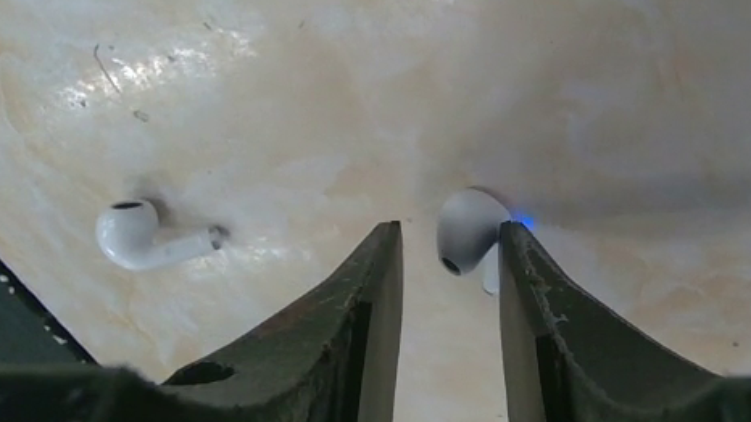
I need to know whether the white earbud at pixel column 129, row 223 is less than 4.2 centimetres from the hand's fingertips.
nope
